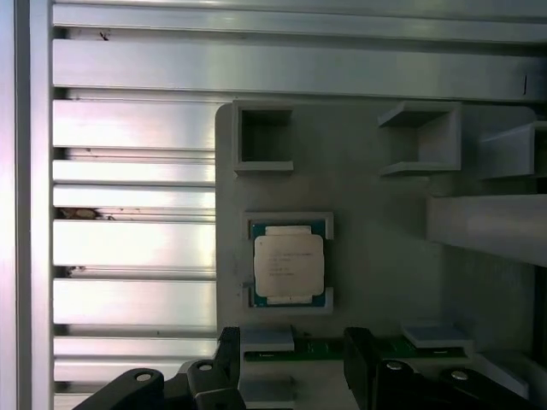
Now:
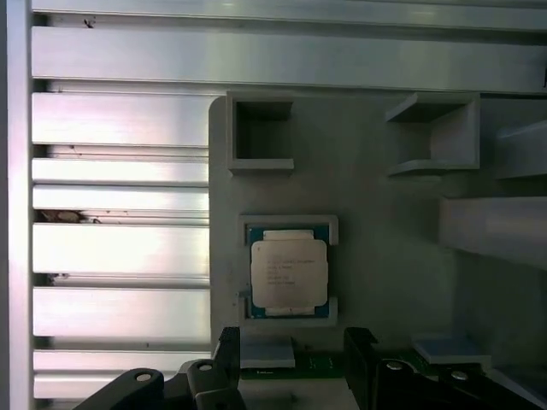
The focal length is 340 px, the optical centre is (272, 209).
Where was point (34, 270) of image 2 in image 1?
[54, 263]
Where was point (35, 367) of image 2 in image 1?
[55, 353]
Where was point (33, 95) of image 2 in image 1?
[54, 102]
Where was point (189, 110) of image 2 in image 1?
[197, 116]
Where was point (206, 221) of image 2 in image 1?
[212, 218]
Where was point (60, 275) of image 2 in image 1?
[77, 268]
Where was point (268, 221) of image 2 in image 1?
[270, 218]
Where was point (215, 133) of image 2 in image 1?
[221, 137]
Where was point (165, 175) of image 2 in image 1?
[174, 176]
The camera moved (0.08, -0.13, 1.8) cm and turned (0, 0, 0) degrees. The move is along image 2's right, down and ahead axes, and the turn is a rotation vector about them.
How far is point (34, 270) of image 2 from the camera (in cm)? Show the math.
Match in image 1: (54, 263)
Lens distortion: small
Corrected for the turn = (54, 263) rotated by (0, 0, 0) degrees = (54, 263)
Disparity in x = 54 - 34 = 20 px
Pixels from centre = 54 - 272 = -218 px
Depth = (focal length * move right - pixels from centre * move ahead) / disparity = (340 * 0.08 - (-218) * 1.8) / 20 = (27.2 - (-392.4)) / 20 = 419.6 / 20 = 21.0 cm
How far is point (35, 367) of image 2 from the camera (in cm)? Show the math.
Match in image 1: (55, 353)
Lens distortion: small
Corrected for the turn = (55, 353) rotated by (0, 0, 0) degrees = (55, 353)
Disparity in x = 55 - 35 = 20 px
Pixels from centre = 55 - 272 = -217 px
Depth = (focal length * move right - pixels from centre * move ahead) / disparity = (340 * 0.08 - (-217) * 1.8) / 20 = (27.2 - (-390.6)) / 20 = 417.8 / 20 = 20.9 cm
